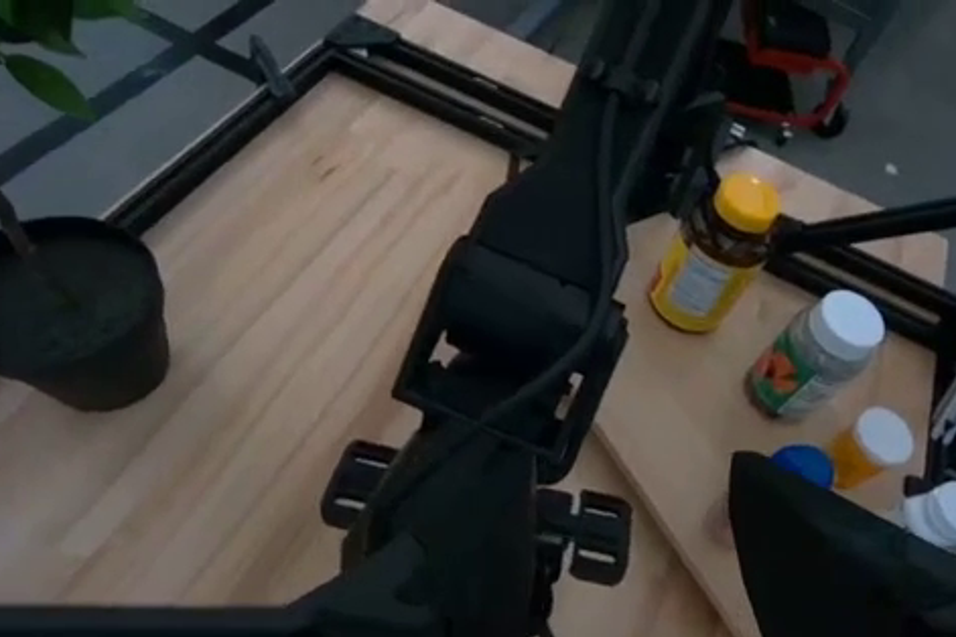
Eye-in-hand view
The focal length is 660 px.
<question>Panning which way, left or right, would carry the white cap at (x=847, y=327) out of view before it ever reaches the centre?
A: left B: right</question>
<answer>A</answer>
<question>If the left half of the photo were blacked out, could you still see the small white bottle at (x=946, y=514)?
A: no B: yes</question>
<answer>B</answer>
